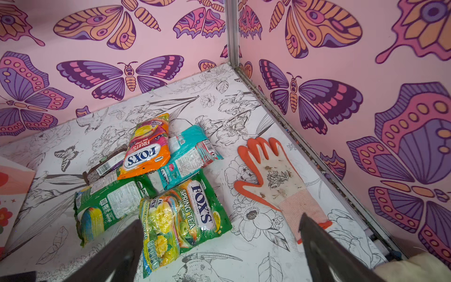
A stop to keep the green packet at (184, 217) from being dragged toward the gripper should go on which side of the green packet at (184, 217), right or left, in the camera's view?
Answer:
Right
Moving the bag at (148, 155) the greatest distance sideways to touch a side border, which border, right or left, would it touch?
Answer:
Right
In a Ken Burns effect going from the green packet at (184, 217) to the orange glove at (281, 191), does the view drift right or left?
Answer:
Right
